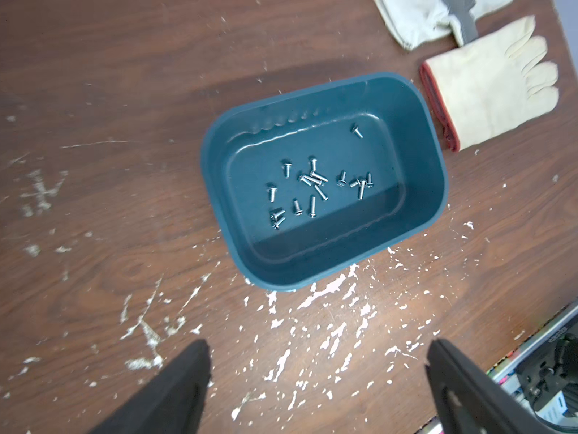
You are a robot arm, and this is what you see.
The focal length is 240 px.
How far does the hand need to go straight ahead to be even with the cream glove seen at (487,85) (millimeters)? 337 millimeters
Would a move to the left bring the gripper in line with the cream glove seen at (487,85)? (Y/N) N
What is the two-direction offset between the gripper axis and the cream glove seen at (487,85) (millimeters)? right 253 millimeters; up 85 millimeters
